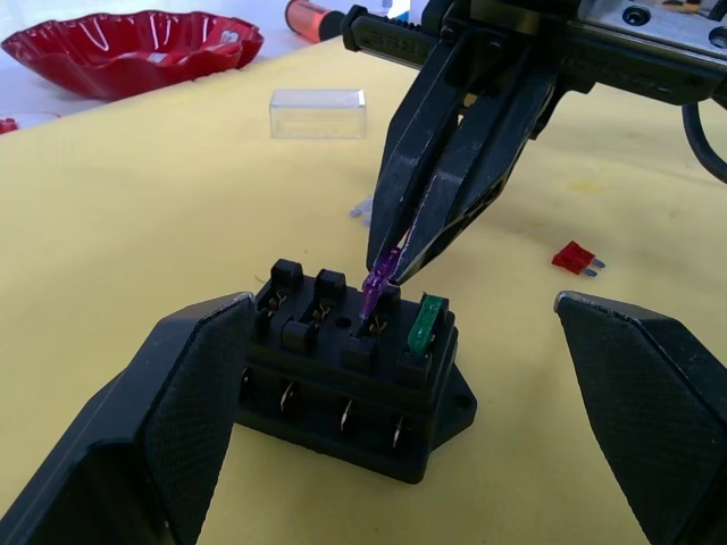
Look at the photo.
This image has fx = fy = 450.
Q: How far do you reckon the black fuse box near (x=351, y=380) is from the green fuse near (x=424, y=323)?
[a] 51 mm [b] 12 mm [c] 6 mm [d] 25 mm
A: [d]
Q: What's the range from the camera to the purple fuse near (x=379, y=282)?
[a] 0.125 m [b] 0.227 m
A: [a]
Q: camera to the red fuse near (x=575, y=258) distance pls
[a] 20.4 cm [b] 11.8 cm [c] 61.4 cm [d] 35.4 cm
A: [a]
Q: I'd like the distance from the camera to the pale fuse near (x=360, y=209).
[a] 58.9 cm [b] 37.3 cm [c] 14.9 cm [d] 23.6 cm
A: [d]
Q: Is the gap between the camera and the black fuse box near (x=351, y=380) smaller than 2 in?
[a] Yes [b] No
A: [b]
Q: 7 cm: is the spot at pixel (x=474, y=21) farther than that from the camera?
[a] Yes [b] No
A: [a]
